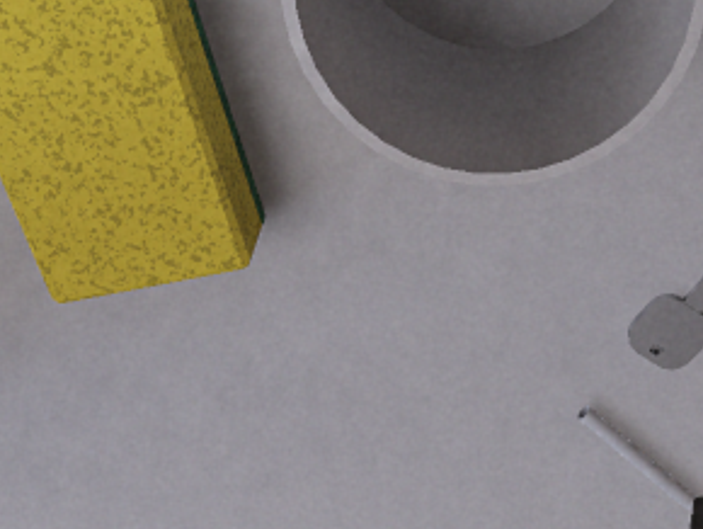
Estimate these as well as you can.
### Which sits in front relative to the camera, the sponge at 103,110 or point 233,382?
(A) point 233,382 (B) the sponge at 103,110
(B)

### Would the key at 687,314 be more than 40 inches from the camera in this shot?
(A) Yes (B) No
(B)

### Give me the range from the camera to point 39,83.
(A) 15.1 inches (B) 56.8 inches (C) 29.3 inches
(A)

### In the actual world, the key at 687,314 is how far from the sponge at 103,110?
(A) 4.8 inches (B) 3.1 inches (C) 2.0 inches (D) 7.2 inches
(D)

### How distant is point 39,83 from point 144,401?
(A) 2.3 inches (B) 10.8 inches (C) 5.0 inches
(C)

